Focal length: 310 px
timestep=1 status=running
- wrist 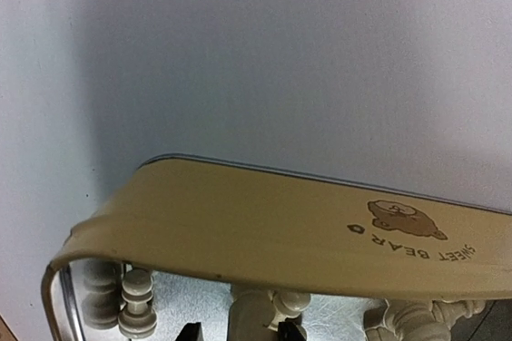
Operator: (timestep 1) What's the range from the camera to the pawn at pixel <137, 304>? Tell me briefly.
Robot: The pawn at pixel <137, 304> sits 10.8 cm from the camera.
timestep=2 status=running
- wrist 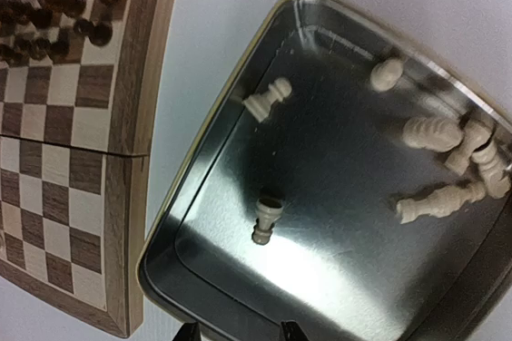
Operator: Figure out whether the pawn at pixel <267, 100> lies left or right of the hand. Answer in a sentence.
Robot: Compared with the jaws, the pawn at pixel <267, 100> is off to the right.
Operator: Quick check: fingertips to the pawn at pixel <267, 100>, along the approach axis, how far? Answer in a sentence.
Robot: The pawn at pixel <267, 100> lies ahead of the gripper tips, along the gripper axis, by 11.4 cm.
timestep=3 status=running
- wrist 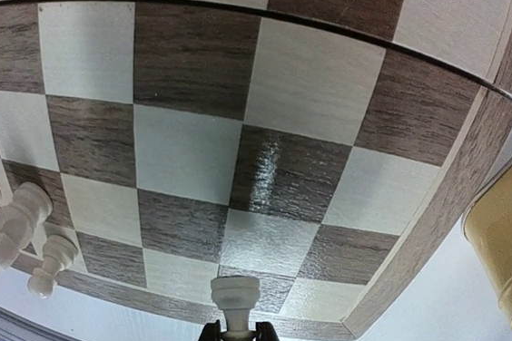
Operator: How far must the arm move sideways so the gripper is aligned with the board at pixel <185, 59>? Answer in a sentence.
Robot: In the left-right direction, the board at pixel <185, 59> is displaced from the claw by 1.3 cm left.
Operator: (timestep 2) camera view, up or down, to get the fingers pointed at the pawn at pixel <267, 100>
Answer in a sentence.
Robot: For pointing at the pawn at pixel <267, 100>, the required shift in the wrist image is up.
